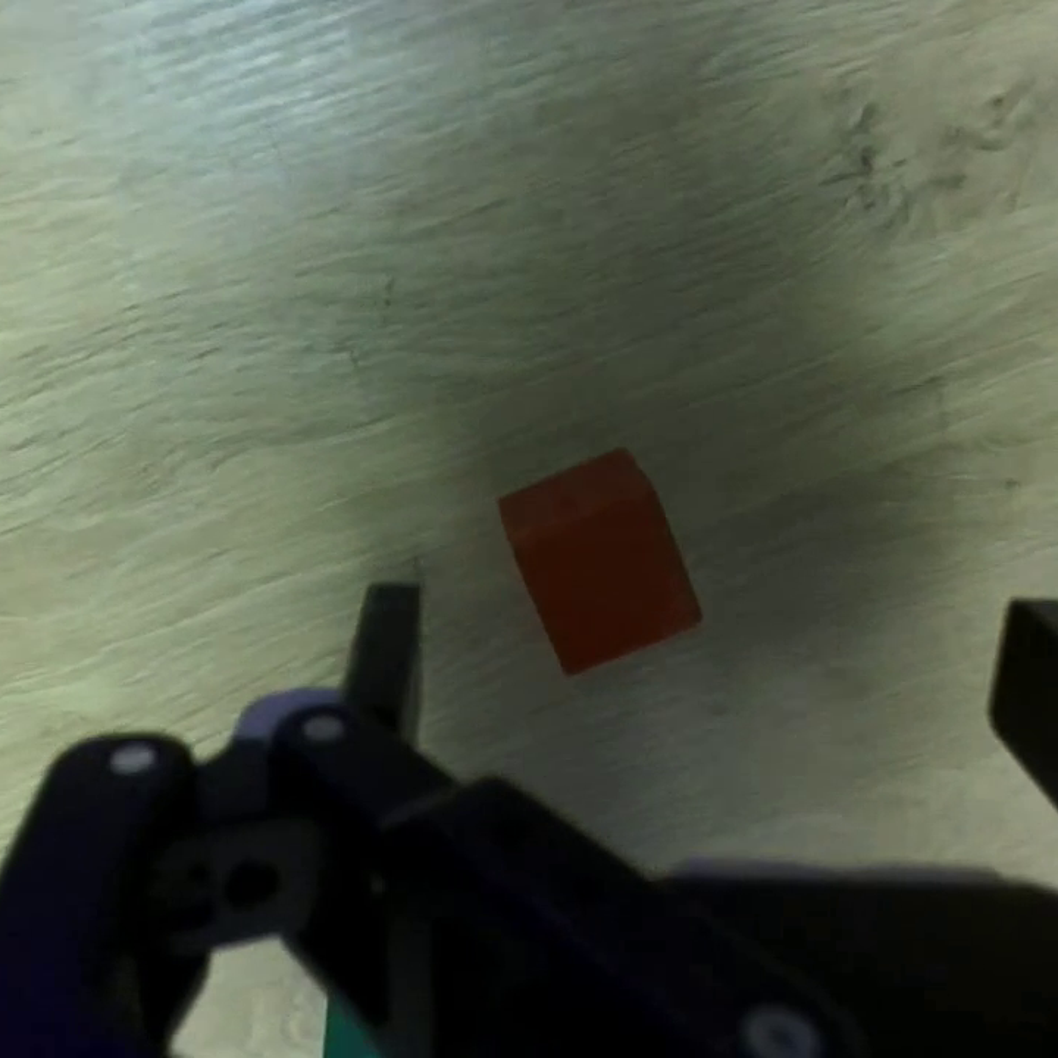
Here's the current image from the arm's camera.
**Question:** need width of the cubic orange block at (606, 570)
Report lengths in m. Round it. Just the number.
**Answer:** 0.04

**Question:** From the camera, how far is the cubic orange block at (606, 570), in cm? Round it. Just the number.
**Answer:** 27

